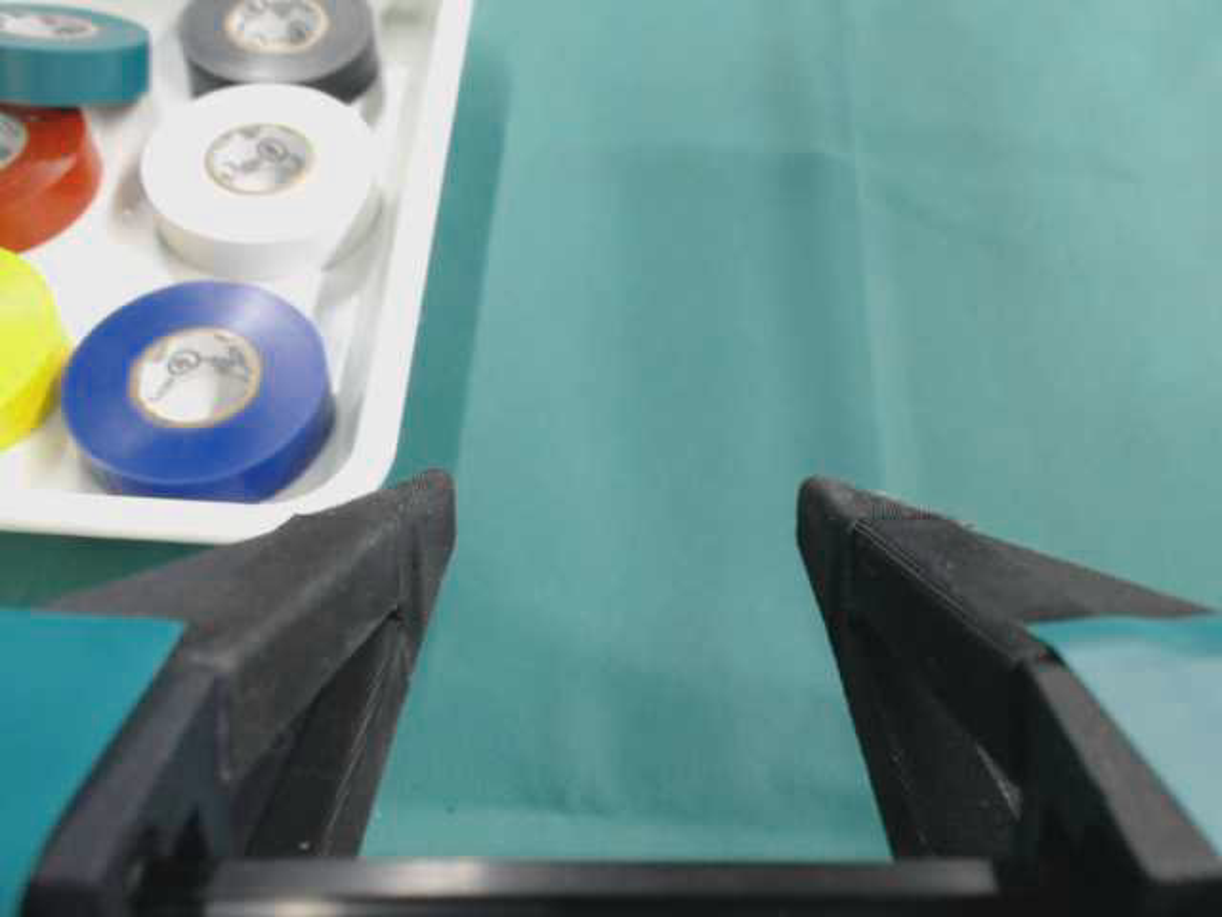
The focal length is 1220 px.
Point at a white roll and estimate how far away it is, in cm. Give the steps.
Pixel: (260, 172)
Endpoints: (145, 192), (375, 171)
Span in pixels = sqrt((375 - 145)^2 + (192 - 171)^2) = 231 px
Physical span: about 7.4 cm
Depth = focal length * physical span / span in pixels = 1220 * 7.4 / 231 = 39.1 cm
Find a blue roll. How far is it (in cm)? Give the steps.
Pixel: (197, 392)
Endpoints: (63, 382), (330, 397)
Span in pixels = sqrt((330 - 63)^2 + (397 - 382)^2) = 267 px
Physical span: about 7.6 cm
Depth = focal length * physical span / span in pixels = 1220 * 7.6 / 267 = 34.7 cm
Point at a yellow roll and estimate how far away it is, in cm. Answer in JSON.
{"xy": [35, 348], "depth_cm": 35.9}
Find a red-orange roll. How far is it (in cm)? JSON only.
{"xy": [48, 153], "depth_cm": 40.0}
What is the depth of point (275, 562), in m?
0.120
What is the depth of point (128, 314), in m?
0.365
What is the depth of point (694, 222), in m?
0.432
